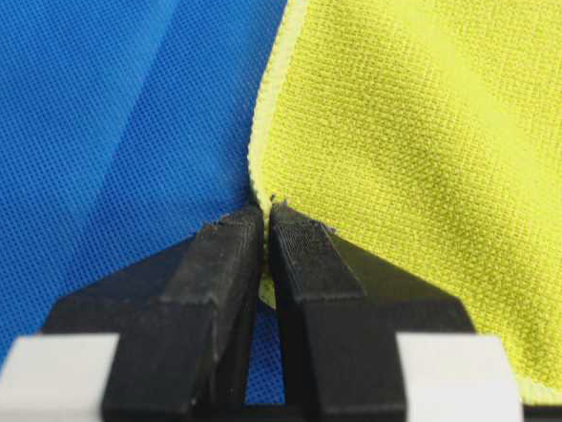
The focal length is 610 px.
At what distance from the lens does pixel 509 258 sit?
5.67 inches

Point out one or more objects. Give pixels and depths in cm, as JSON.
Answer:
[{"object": "towel", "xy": [425, 147], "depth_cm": 15.1}]

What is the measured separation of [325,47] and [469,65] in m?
0.037

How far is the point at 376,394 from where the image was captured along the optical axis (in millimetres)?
64

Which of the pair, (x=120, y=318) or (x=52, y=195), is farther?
(x=52, y=195)

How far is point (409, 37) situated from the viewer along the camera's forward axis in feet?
0.506

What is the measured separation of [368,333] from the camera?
0.072 metres

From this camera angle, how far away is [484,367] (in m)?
0.067

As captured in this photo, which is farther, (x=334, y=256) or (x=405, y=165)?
(x=405, y=165)

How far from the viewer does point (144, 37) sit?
0.140 metres

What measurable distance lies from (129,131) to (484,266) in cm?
8.9

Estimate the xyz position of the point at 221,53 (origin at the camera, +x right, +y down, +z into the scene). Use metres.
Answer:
(-0.014, -0.036, 0.140)

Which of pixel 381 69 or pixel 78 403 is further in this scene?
pixel 381 69

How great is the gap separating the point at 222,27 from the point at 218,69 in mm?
10

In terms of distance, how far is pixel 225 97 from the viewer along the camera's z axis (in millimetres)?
138

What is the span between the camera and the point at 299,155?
0.510 feet

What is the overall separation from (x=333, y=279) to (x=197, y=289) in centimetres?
2.0

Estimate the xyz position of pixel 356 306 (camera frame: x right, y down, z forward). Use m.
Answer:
(0.009, 0.012, 0.077)
